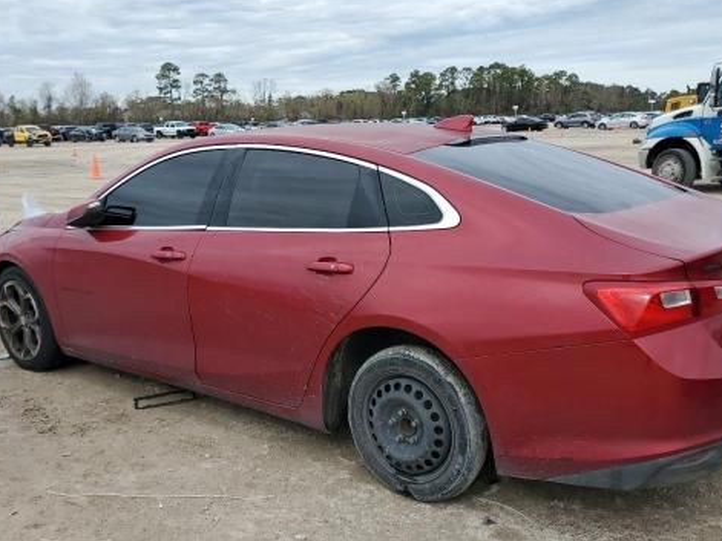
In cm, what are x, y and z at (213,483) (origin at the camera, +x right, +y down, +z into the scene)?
(-67, 96, 369)

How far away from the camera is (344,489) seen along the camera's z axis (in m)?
3.60

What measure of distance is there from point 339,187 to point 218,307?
84 centimetres

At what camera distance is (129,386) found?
503 cm

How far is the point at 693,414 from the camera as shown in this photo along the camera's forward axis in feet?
9.24

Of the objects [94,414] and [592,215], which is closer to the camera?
[592,215]

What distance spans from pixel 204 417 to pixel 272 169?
1.45 m

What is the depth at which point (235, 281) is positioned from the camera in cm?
386

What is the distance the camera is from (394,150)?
364 centimetres

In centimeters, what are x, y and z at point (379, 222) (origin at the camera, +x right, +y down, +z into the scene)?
(8, -20, 348)

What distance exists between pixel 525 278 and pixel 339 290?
0.84 m

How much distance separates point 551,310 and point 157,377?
7.89 feet

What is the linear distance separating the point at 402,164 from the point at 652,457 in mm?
1539

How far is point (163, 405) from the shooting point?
4.66 metres

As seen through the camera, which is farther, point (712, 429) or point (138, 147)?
point (138, 147)

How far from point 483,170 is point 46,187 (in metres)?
19.4

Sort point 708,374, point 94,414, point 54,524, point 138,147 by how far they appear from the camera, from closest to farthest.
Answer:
point 708,374
point 54,524
point 94,414
point 138,147

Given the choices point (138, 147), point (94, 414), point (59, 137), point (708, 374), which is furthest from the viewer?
point (59, 137)

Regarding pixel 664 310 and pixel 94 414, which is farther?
pixel 94 414

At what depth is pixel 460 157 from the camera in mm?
3673

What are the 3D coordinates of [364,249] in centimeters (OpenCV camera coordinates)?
(1, -9, 346)

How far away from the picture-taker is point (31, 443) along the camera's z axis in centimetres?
420

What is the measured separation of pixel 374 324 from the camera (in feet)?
11.0
